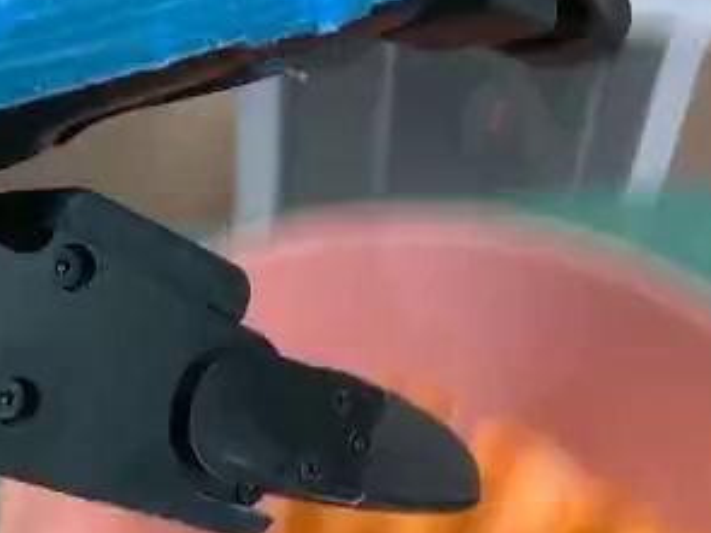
Input: What's the camera depth reading for the point at <613, 367>?
1: 21.4 inches 2: 41.3 inches 3: 11.1 inches
Output: 3: 11.1 inches
Input: What's the z-distance of the point at <610, 247> from the camera?
1: 56.8 inches 2: 32.4 inches 3: 18.5 inches 4: 10.5 inches
Output: 3: 18.5 inches
Input: I want to know how far the point at <613, 367> is from the point at <509, 350>.
Output: 1.3 inches.
Input: Estimate the camera's range to the point at <27, 297>.
1: 0.3 inches 2: 1.5 inches 3: 0.7 inches 4: 3.2 inches
Output: 4: 3.2 inches
